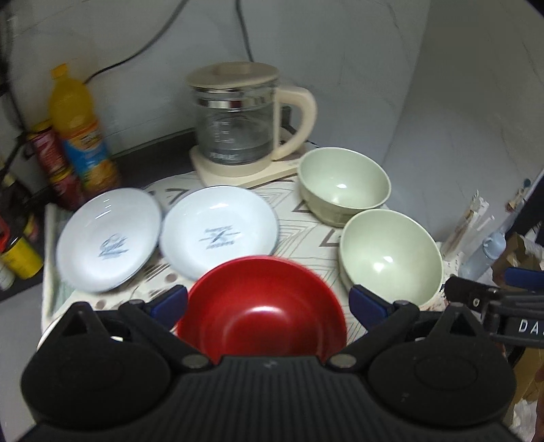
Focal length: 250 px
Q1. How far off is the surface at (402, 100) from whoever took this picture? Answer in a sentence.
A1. The camera sees the surface at (402, 100) at a depth of 80 cm.

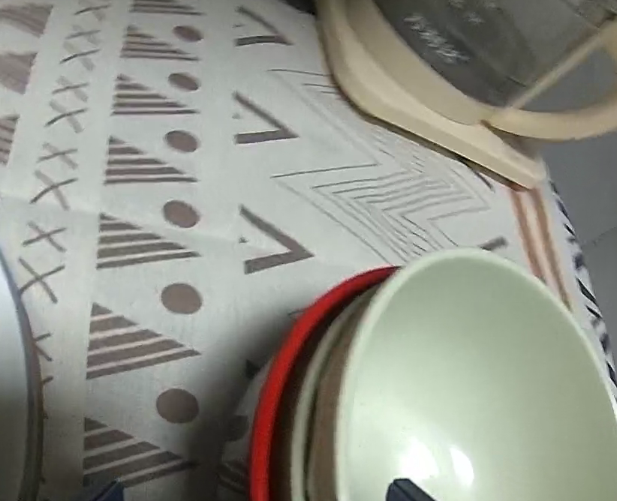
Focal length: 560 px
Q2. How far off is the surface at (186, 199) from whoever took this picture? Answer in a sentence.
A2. The camera sees the surface at (186, 199) at a depth of 27 cm.

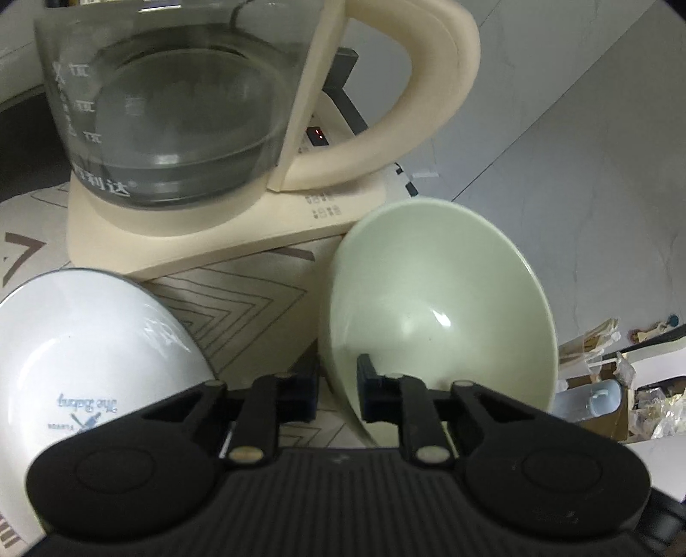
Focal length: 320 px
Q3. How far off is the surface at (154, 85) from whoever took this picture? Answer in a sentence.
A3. The camera sees the surface at (154, 85) at a depth of 8 cm.

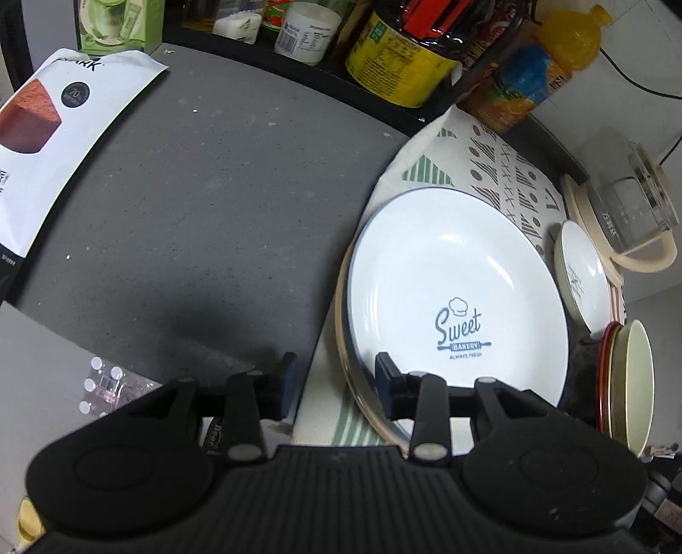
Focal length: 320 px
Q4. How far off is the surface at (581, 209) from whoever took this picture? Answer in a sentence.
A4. The camera sees the surface at (581, 209) at a depth of 41 cm.

